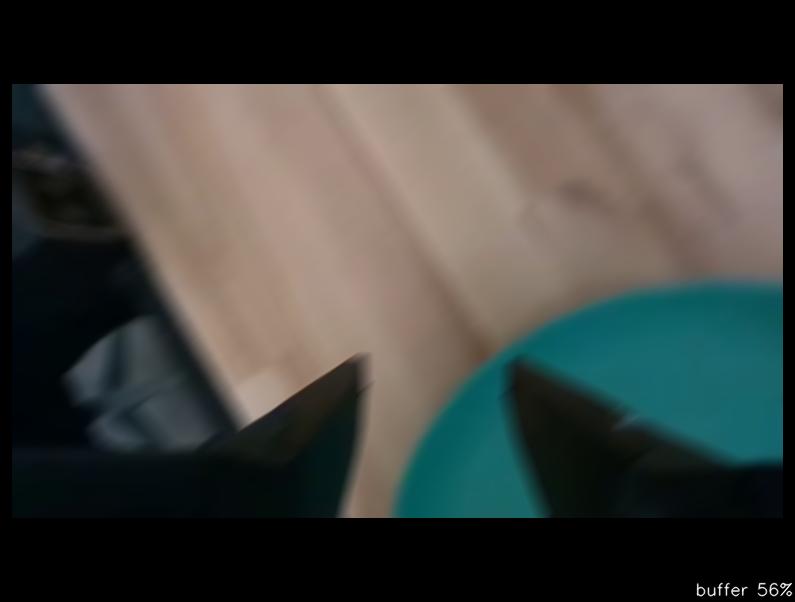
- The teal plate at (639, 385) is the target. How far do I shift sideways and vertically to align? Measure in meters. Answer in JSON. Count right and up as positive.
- {"right_m": 0.100, "up_m": -0.042}
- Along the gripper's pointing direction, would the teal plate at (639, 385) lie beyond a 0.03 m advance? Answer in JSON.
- {"estimate": true}
